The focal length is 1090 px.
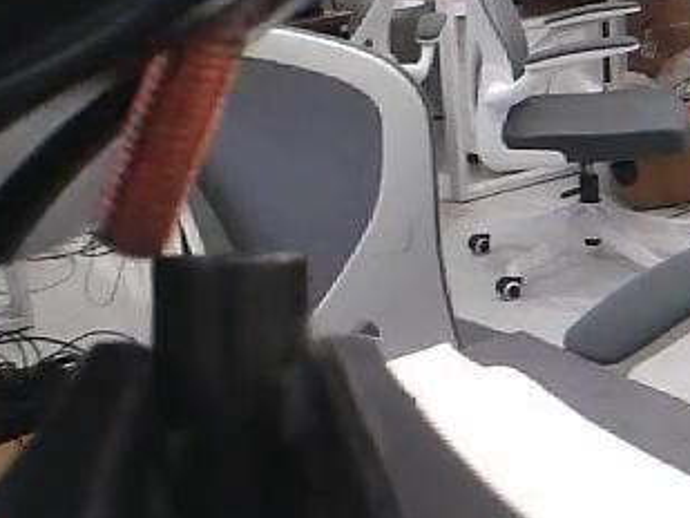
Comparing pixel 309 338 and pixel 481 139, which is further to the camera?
pixel 481 139

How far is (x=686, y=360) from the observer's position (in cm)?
247.8

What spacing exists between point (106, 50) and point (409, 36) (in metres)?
3.299

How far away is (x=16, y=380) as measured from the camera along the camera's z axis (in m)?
2.104

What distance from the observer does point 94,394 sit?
102 mm

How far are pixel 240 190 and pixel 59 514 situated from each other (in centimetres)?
119.6

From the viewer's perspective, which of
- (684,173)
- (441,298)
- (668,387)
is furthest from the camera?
(684,173)

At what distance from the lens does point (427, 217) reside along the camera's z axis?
41.11 inches

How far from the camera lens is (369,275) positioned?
43.23 inches

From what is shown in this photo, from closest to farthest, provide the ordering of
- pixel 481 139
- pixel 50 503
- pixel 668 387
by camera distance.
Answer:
1. pixel 50 503
2. pixel 668 387
3. pixel 481 139

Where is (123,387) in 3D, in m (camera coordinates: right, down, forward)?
(-0.021, 0.012, 0.103)

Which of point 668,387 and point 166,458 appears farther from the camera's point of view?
point 668,387

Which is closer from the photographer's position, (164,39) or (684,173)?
(164,39)

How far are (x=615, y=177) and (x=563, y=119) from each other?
1.147ft

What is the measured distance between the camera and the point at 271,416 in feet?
0.371

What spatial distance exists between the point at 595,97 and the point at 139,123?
3020 millimetres

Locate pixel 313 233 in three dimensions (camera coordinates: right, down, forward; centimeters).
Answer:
(-3.3, -2.7, 118.2)

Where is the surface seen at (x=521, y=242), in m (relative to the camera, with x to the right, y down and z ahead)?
(0.497, -0.053, 3.209)

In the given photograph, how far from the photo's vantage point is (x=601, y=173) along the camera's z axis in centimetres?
306.5

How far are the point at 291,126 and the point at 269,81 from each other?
5.2 centimetres

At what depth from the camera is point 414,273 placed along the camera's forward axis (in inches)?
42.77

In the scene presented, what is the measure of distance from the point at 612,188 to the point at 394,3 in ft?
2.670

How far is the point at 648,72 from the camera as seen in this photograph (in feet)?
11.772
